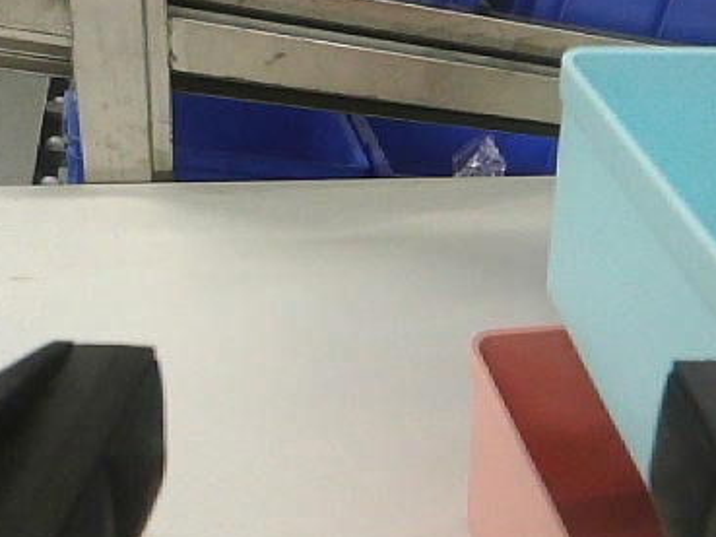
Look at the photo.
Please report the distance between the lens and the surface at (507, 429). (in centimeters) 36.3 centimeters, roughly.
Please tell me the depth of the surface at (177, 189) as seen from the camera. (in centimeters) The depth is 71.9 centimeters.
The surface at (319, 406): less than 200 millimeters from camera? No
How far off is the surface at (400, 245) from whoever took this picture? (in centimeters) 69.4 centimeters from the camera.
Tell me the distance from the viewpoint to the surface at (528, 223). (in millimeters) I'd say 746 millimeters.
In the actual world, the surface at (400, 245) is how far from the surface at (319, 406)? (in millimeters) Looks like 196 millimeters.
